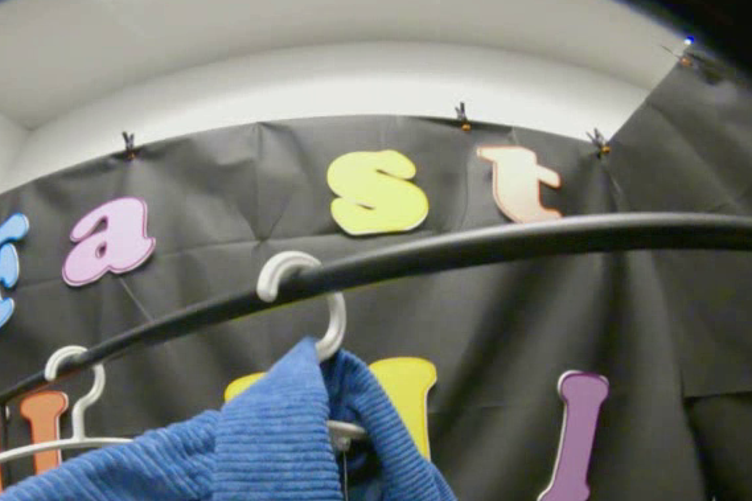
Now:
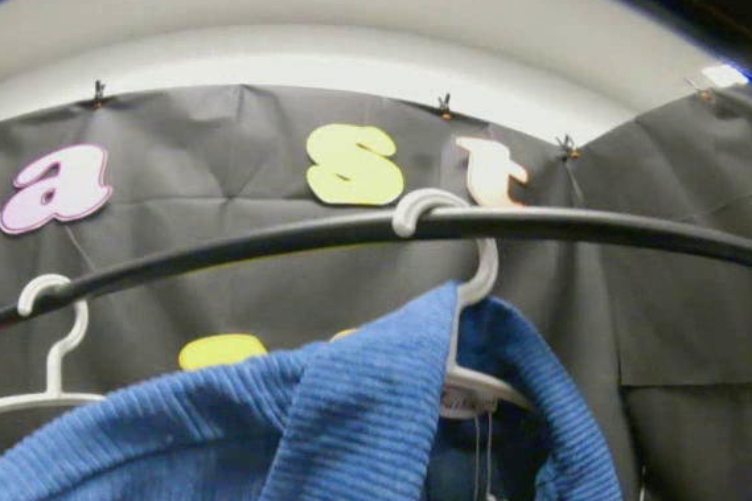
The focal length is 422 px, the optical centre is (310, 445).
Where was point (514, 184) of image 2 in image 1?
[546, 190]
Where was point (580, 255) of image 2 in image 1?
[630, 259]
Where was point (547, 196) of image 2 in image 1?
[586, 197]
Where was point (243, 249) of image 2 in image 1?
[162, 332]
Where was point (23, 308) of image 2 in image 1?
[48, 375]
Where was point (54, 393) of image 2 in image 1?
[79, 439]
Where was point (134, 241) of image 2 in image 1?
[180, 289]
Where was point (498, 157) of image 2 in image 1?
[524, 164]
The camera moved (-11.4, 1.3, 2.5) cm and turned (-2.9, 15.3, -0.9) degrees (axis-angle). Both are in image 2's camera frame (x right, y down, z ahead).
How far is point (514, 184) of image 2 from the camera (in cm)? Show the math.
In image 1: (546, 190)
Lens distortion: too large to triangulate
Estimated depth: about 62.9 cm
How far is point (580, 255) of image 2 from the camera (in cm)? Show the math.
In image 1: (630, 259)
Lens distortion: too large to triangulate
Estimated depth: about 70.2 cm
